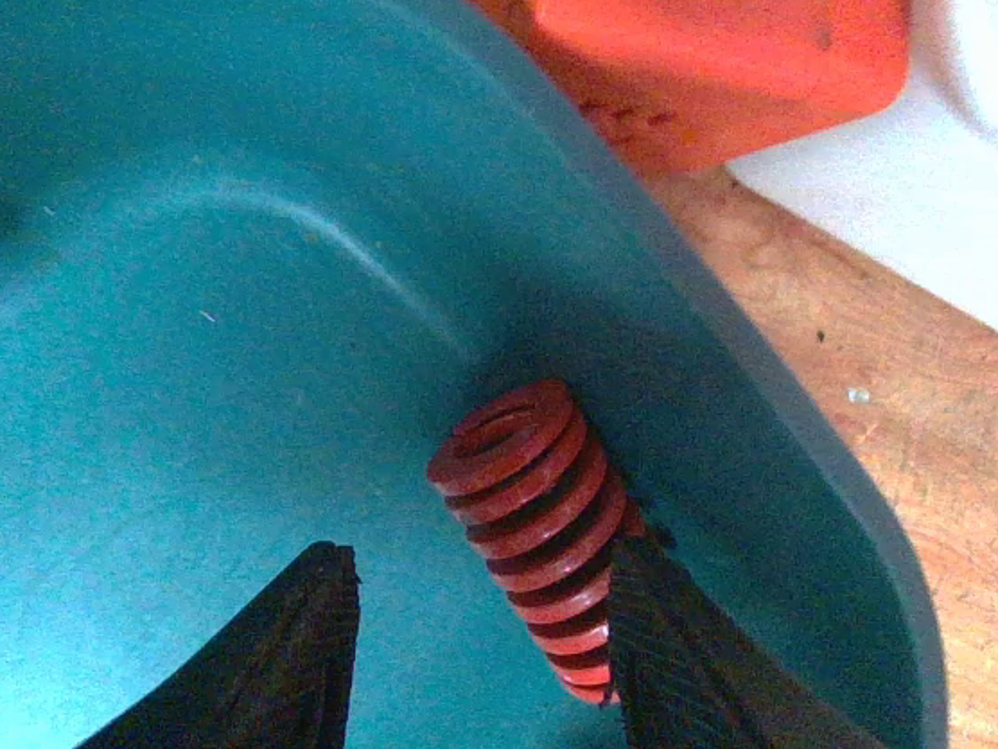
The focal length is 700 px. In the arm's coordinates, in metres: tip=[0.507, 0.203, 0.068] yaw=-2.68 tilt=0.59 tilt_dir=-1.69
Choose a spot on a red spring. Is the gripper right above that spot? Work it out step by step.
Red spring: at (523, 473)
Where the gripper would land: (415, 506)
Error right in the picture ≈ 0.013 m
Error up in the picture ≈ 0.010 m
Picture right, in the arm's axes = (cos(yaw), sin(yaw)) = (cos(-2.68), sin(-2.68)) = (-0.895, -0.445)
Picture up, in the arm's axes = (-sin(yaw), cos(yaw)) = (0.445, -0.895)
Move = error right × picture right + error up × picture up = 0.013 × (-0.895, -0.445) + 0.010 × (0.445, -0.895) = (-0.007, -0.015) m
New position = tip + move = (0.507, 0.203) + (-0.007, -0.015) = (0.500, 0.188) m
Length of the move = √((-0.007)² + (-0.015)²) = 0.017 m
Lined up (within 0.02 m)? 0.017 < 0.02, so yes
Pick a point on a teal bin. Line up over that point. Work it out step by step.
Teal bin: at (255, 212)
Where the gripper would land: (415, 506)
Error right in the picture ≈ -0.030 m
Error up in the picture ≈ 0.055 m
Picture right, in the arm's axes = (cos(yaw), sin(yaw)) = (cos(-2.68), sin(-2.68)) = (-0.895, -0.445)
Picture up, in the arm's axes = (-sin(yaw), cos(yaw)) = (0.445, -0.895)
Move = error right × picture right + error up × picture up = -0.030 × (-0.895, -0.445) + 0.055 × (0.445, -0.895) = (0.051, -0.036) m
New position = tip + move = (0.507, 0.203) + (0.051, -0.036) = (0.558, 0.167) m
Length of the move = √(0.051² + (-0.036)²) = 0.062 m
Already lined up (within 0.02 m)? 0.062 ≥ 0.02, so no
